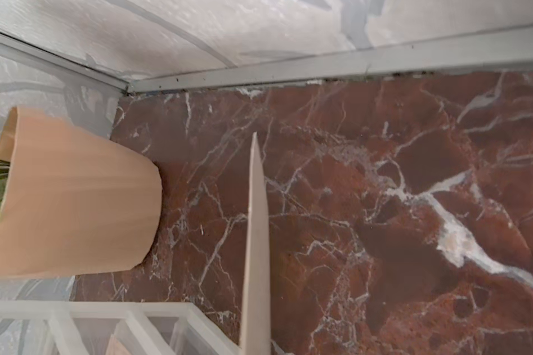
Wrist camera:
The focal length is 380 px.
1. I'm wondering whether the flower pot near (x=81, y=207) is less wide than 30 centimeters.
Yes.
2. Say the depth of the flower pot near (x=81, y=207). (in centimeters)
43.2
